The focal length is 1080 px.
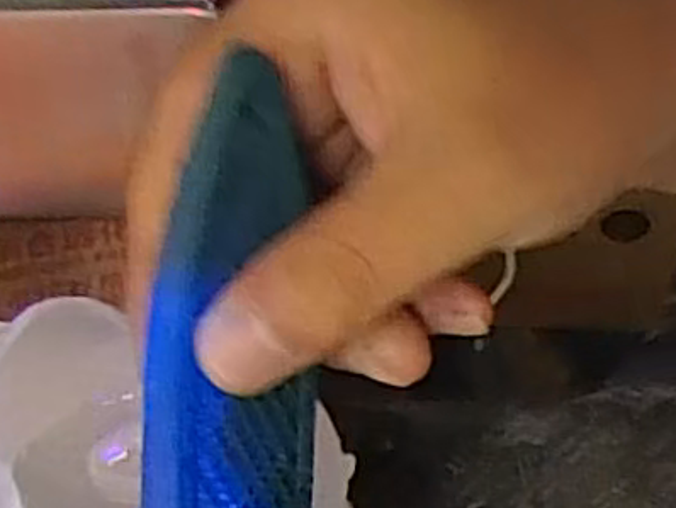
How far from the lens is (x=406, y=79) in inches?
8.12

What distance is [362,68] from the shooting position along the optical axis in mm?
208

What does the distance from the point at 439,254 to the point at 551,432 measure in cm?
26.7

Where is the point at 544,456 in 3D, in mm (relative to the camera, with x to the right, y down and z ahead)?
(85, 83, 435)

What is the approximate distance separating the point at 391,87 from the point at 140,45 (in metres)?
0.16

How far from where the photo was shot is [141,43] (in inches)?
13.68

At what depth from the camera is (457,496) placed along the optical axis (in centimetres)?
42.5

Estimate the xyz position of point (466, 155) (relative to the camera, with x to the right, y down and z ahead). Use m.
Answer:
(0.023, -0.018, 0.195)

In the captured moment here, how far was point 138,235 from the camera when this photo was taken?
8.64 inches

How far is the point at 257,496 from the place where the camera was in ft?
0.76

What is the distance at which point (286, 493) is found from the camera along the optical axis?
0.24 meters

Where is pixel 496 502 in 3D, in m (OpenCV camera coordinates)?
(0.063, 0.099, 0.421)

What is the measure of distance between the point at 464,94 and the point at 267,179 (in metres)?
0.04

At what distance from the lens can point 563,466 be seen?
1.411 feet

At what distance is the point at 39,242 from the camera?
37.7cm
